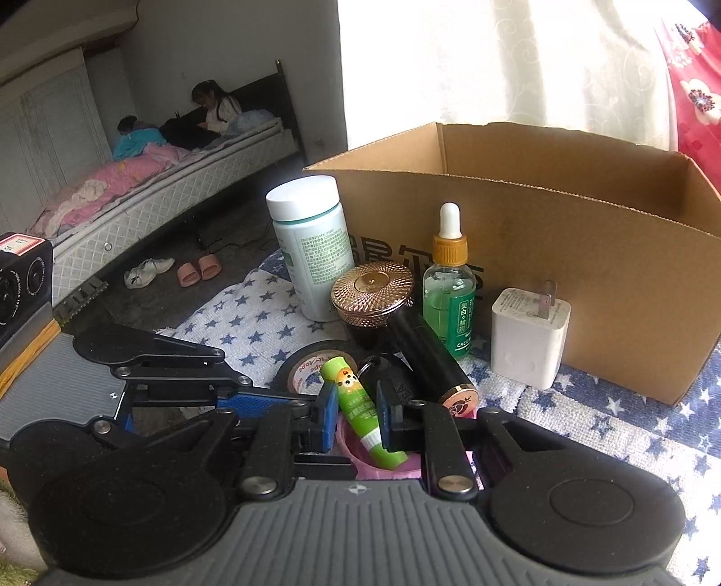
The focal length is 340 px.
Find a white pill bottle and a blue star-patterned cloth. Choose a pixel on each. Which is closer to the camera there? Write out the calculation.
White pill bottle: pixel (306, 210), depth ≈ 19.3 cm
Blue star-patterned cloth: pixel (259, 330), depth ≈ 26.3 cm
Compare the depths: 19.3 < 26.3
Closer: white pill bottle
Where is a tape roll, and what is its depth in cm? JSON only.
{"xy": [304, 363], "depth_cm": 20.4}
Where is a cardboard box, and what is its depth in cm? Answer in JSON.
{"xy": [617, 220], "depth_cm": 10.9}
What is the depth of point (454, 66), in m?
0.500
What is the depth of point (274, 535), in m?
0.043
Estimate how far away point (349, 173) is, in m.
0.206
